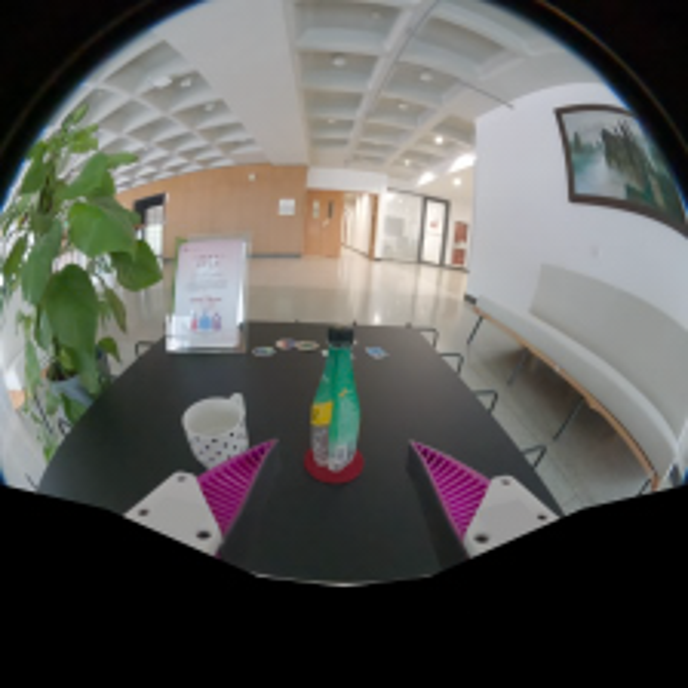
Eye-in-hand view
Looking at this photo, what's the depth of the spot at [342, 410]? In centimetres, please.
31.1 cm.
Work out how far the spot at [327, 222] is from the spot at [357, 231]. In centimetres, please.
89.2 cm.
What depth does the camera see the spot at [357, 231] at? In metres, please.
7.042 m.
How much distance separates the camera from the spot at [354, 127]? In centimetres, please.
375.6 cm.
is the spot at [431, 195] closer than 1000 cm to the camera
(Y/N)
Y.
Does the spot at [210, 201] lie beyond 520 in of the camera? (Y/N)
N.
